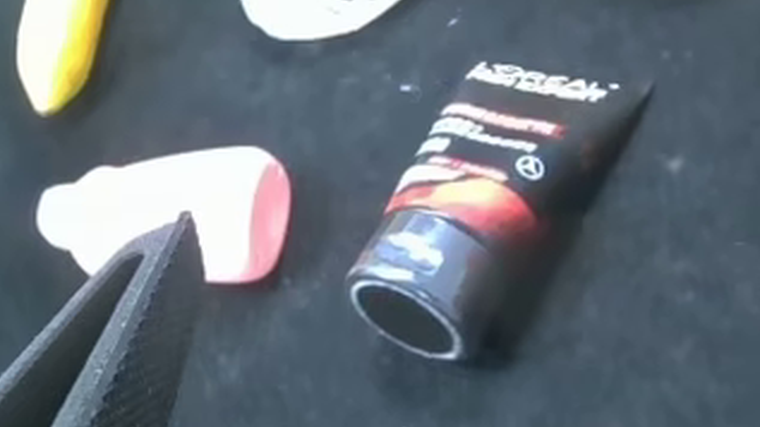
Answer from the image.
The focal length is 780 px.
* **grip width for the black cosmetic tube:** 5.3 centimetres
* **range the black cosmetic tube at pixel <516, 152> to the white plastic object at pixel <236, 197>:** 10.9 centimetres
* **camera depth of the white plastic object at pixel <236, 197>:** 29.8 centimetres
